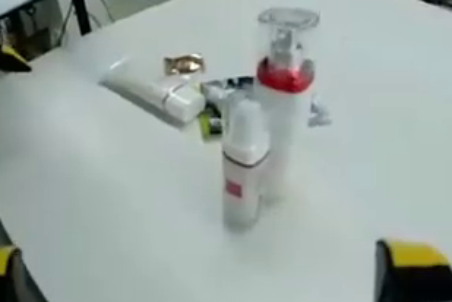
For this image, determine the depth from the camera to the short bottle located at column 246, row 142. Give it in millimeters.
About 197 millimeters
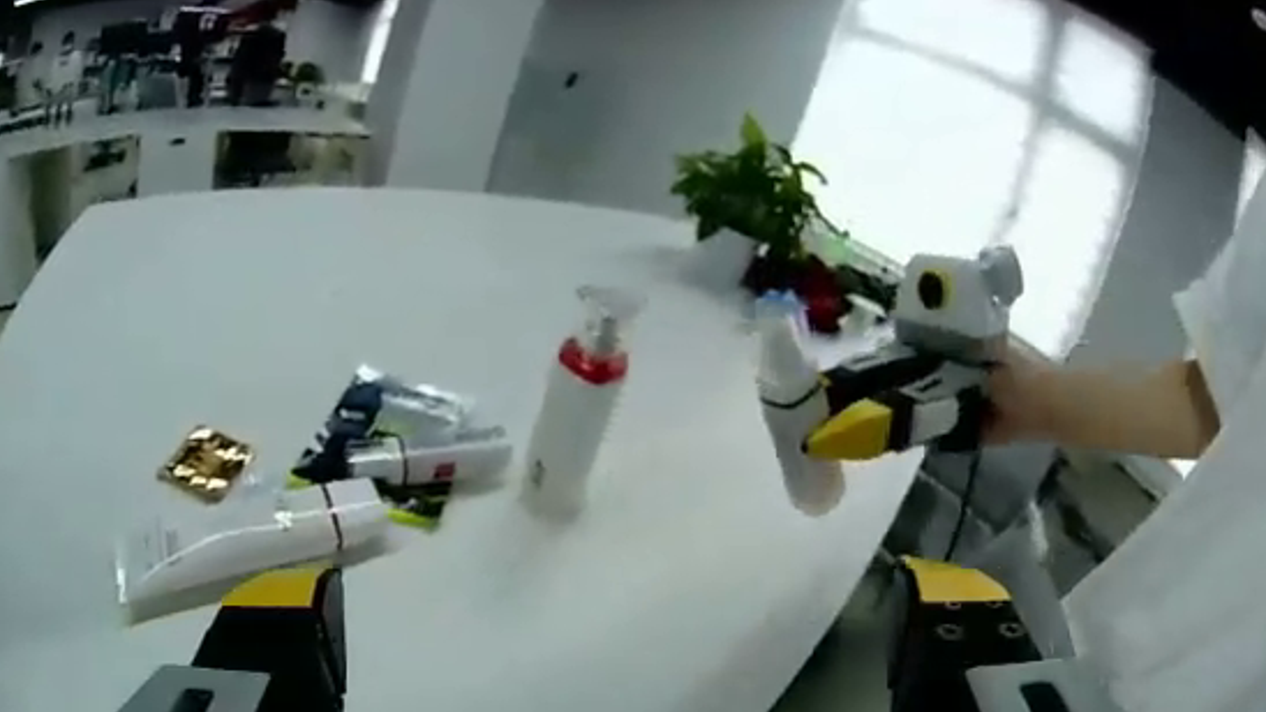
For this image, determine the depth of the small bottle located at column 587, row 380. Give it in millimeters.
About 295 millimeters
